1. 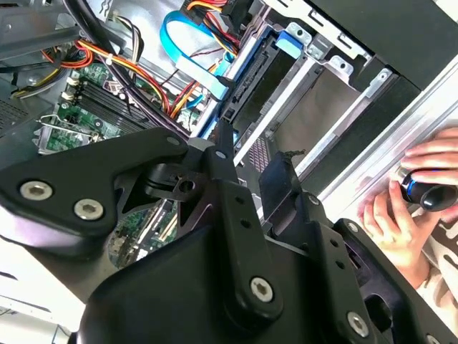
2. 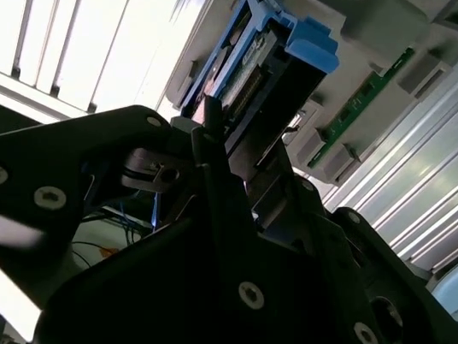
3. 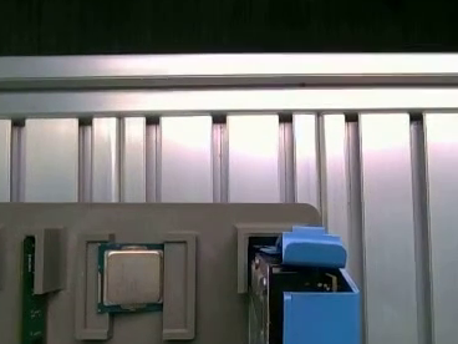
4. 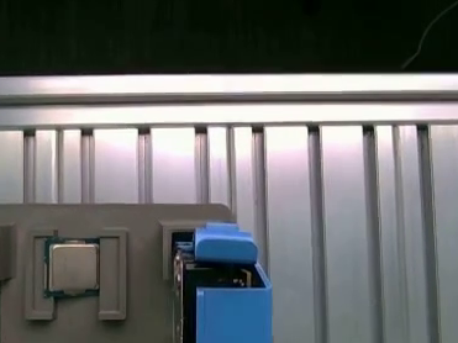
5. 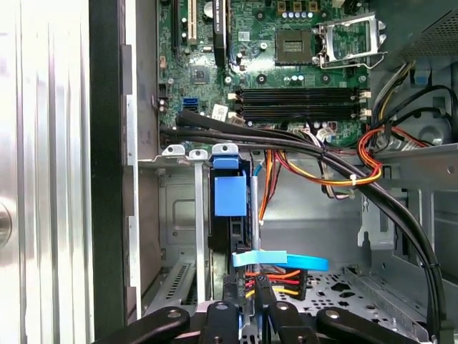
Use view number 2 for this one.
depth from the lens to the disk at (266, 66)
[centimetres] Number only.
12.9

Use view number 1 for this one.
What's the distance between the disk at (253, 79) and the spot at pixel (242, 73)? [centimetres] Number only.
1.0

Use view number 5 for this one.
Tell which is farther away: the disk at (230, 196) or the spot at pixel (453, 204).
spot at pixel (453, 204)

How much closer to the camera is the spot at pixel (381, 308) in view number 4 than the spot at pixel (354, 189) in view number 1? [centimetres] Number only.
8.1

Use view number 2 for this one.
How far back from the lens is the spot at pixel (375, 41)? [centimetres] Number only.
16.2

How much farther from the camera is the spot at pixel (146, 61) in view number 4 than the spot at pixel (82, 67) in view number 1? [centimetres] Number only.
85.8

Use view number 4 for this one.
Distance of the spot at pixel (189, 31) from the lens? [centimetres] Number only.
117.9

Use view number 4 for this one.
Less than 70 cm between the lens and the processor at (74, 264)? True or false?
True.

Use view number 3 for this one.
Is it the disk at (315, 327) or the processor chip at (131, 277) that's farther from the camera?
processor chip

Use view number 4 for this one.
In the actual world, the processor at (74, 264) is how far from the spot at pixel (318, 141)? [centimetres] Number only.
18.8

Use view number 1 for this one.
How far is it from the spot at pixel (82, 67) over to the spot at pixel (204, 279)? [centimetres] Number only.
30.5

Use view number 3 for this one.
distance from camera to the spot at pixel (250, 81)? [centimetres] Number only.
30.1

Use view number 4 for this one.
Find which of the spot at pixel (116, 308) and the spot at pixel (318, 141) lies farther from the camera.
spot at pixel (318, 141)

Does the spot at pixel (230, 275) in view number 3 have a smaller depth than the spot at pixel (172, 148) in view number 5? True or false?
False.

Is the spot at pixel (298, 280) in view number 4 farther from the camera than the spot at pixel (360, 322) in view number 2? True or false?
True.

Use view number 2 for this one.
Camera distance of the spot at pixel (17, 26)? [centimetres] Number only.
29.2

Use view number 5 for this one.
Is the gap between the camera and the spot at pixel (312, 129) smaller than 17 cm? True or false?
False.

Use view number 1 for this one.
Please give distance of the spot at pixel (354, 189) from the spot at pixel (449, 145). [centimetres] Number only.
12.9

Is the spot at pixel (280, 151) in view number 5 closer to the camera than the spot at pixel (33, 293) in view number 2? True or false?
False.

